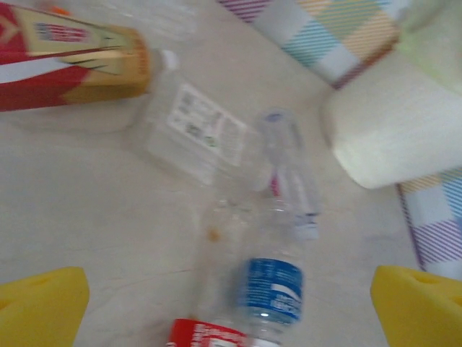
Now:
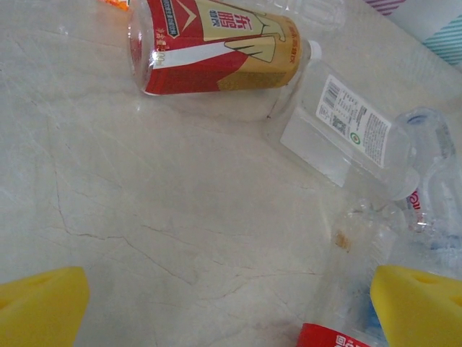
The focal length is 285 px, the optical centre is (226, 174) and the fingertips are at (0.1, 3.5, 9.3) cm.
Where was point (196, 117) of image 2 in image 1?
[45, 132]
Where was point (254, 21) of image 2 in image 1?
[92, 34]
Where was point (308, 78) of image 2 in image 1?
[162, 88]
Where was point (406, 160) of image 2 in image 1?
[258, 156]
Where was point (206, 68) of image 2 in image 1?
[41, 84]
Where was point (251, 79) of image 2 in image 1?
[104, 91]
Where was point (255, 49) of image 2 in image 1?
[97, 63]
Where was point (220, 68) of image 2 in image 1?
[59, 83]
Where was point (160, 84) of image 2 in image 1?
out of view
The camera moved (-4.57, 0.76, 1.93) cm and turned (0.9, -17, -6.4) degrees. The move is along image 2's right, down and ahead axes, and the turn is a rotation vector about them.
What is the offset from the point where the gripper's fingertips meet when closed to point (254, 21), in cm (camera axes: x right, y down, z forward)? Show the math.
Same point in image 1: (92, 34)
Lens distortion: small
Without the rotation = (92, 34) rotated by (-0.9, 17, 6.4) degrees = (200, 42)
Parallax in x = 200 - 254 = -54 px
Pixels from centre = 200 - 226 = -26 px
Depth = (focal length * move right - pixels from centre * move ahead) / parallax = (285 * (-4.57) - (-26) * 1.93) / (-54) = (-1302.45 - (-50.18)) / (-54) = -1252.27 / (-54) = 23.2 cm
Right of the camera = (x - centre x) * depth / focal length = (254 - 226) * 23.2 / 285 = 2.3 cm
Down from the camera = (y - centre y) * depth / focal length = (21 - 174) * 23.2 / 285 = -12.5 cm
Offset = (right, down, depth) - fingertips = (2.3, -12.5, 23.2) - (0.1, 3.5, 9.3) = (2.2, -16.0, 13.9) cm
Would the fingertips close on that exact spot? no
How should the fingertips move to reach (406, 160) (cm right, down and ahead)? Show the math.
Same point in image 1: (258, 156)
Lens distortion: small
Without the rotation = (258, 156) rotated by (-0.9, 17, 6.4) degrees = (351, 168)
Parallax in x = 351 - 406 = -55 px
Pixels from centre = 351 - 226 = 125 px
Depth = (focal length * move right - pixels from centre * move ahead) / parallax = (285 * (-4.57) - 125 * 1.93) / (-55) = (-1302.45 - 241.25) / (-55) = -1543.7 / (-55) = 28.1 cm
Right of the camera = (x - centre x) * depth / focal length = (406 - 226) * 28.1 / 285 = 17.7 cm
Down from the camera = (y - centre y) * depth / focal length = (160 - 174) * 28.1 / 285 = -1.4 cm
Offset = (right, down, depth) - fingertips = (17.7, -1.4, 28.1) - (0.1, 3.5, 9.3) = (17.6, -4.9, 18.8) cm
Would the fingertips close on that exact spot? no
